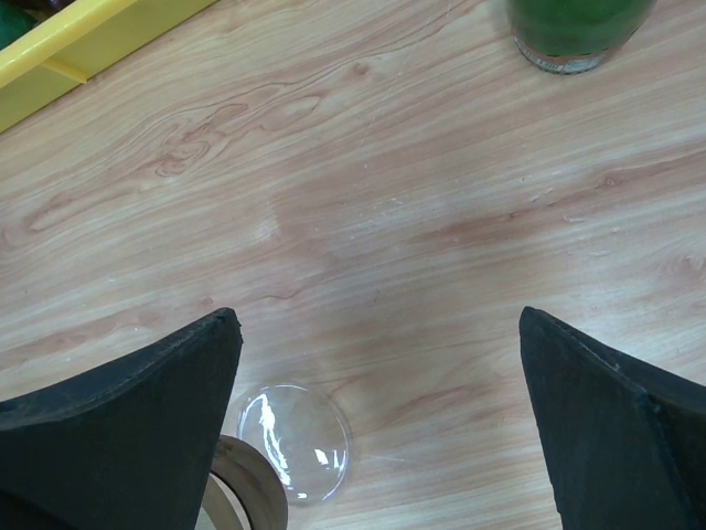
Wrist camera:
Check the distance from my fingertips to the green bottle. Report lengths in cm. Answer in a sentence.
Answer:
Measured at the fingertips, my distance to the green bottle is 15.1cm.
